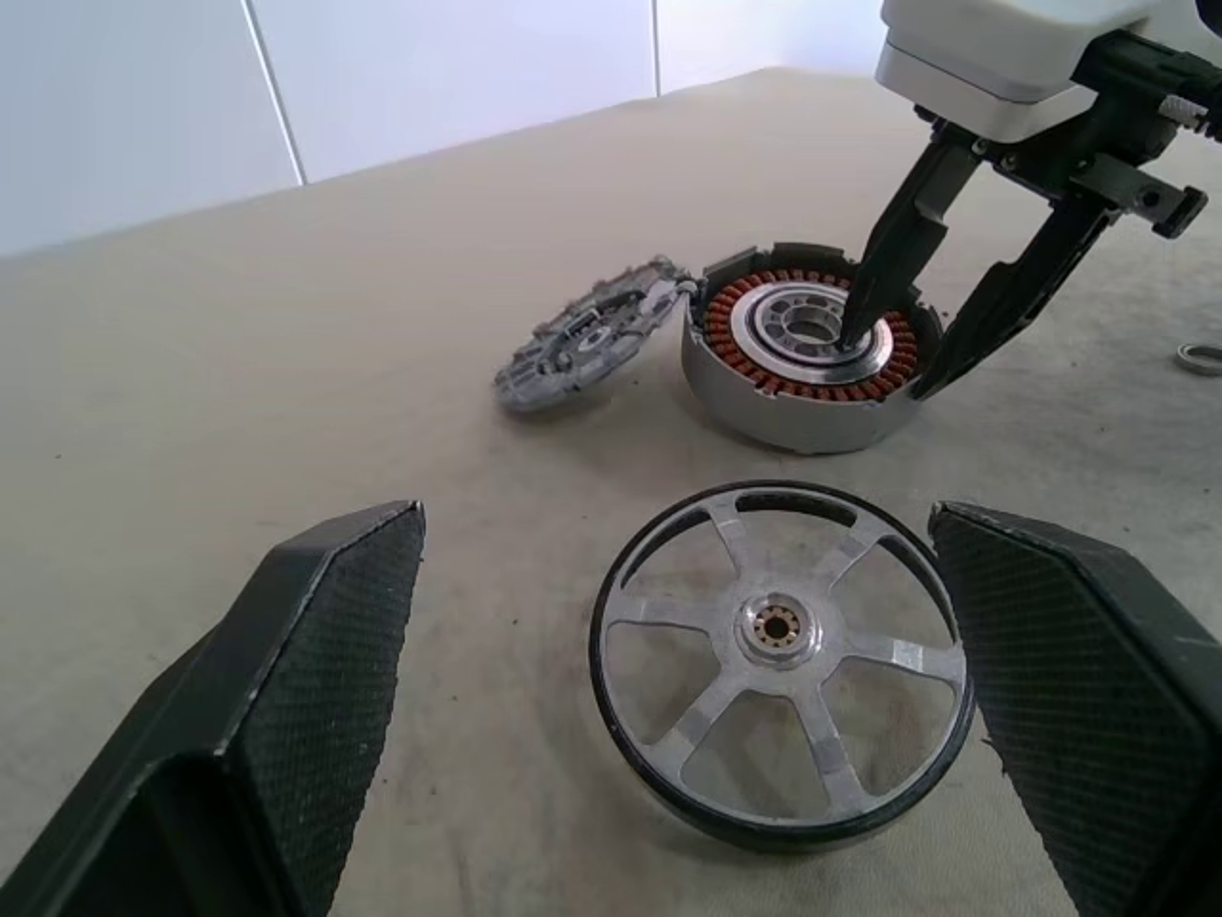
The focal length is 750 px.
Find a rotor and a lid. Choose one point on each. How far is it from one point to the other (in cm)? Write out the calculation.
Rotor: at (781, 660), depth ~ 17.4 cm
Lid: at (594, 346), depth ~ 27.9 cm
Difference in the image plane ~ 10.0 cm
Depth difference = 27.9 - 17.4 = 10.5 cm
Total distance = sqrt(difference in the image plane**2 + depth difference**2) = sqrt(10.0**2 + 10.5**2) = 14.5 cm
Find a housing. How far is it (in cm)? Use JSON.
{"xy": [802, 367], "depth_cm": 26.6}
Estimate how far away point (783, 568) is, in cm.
19.4
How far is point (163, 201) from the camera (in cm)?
49.7
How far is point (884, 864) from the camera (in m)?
0.153
